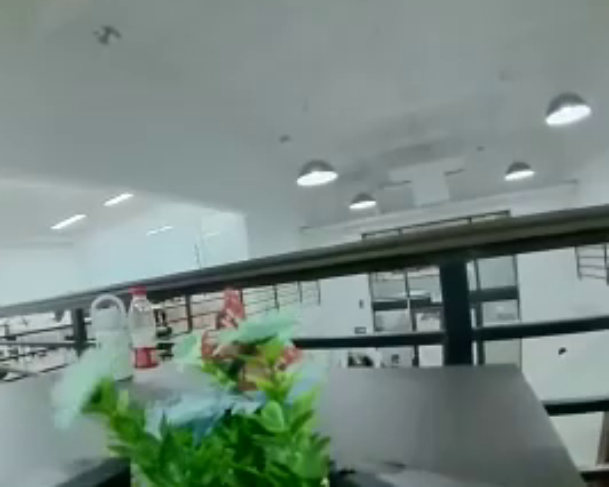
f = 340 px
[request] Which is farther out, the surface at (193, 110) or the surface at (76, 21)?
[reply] surface at (193, 110)
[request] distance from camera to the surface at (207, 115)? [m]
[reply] 4.67
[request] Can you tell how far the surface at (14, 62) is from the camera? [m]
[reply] 2.30
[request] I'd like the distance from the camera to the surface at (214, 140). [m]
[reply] 4.93
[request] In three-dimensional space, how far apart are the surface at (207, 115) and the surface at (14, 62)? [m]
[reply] 2.64
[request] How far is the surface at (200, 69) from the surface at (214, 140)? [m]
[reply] 1.21
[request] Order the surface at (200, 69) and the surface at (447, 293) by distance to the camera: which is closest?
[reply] surface at (447, 293)
